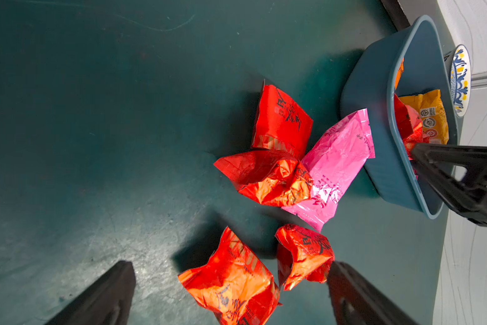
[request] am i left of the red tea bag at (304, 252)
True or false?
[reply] true
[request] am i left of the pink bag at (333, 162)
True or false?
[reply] true
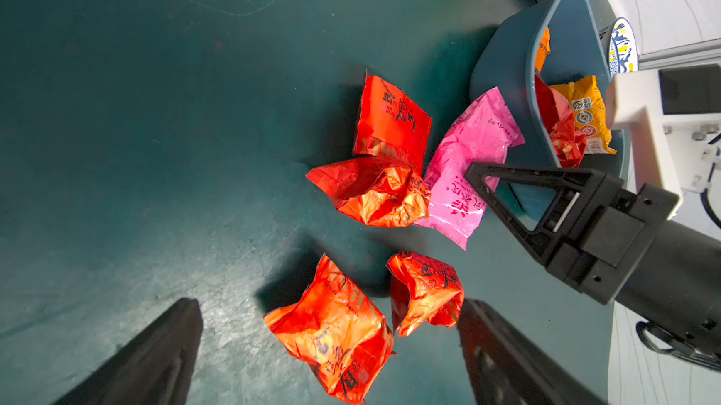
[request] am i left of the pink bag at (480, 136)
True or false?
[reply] true
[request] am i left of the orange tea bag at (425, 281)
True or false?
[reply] true
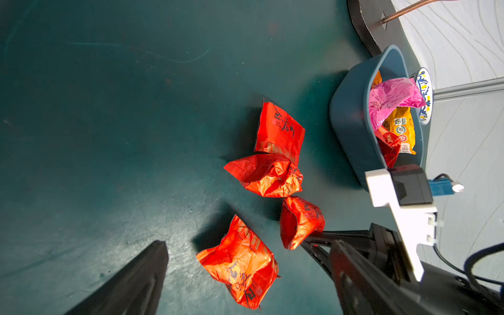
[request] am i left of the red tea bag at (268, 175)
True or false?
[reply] true
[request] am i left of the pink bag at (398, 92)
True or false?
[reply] true
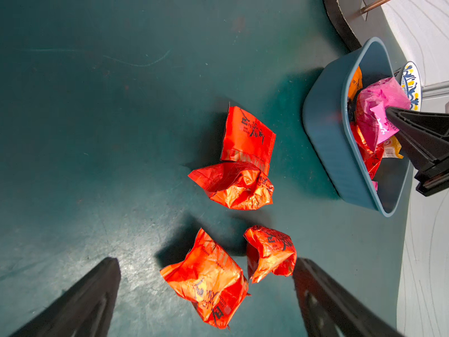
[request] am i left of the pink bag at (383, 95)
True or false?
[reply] true
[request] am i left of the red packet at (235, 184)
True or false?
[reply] true
